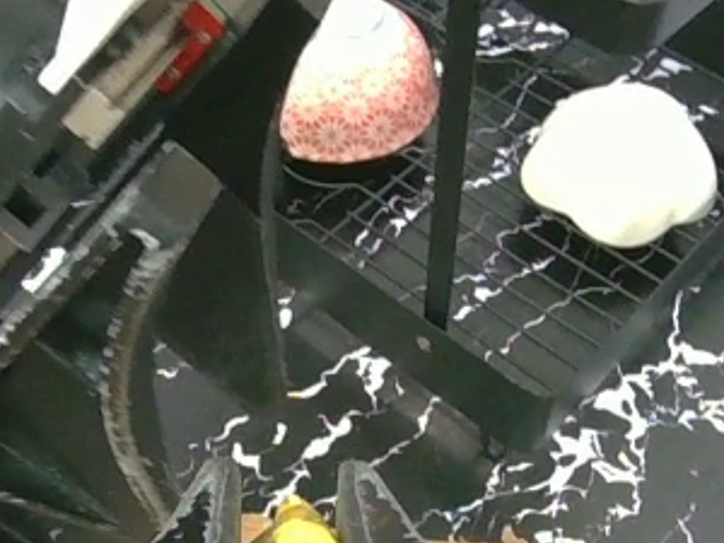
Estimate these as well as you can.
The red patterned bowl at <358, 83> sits 503 mm from the camera.
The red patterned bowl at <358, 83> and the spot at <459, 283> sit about 117 mm from each other.
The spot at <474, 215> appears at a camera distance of 537 mm.
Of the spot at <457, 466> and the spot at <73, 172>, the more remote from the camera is the spot at <457, 466>.
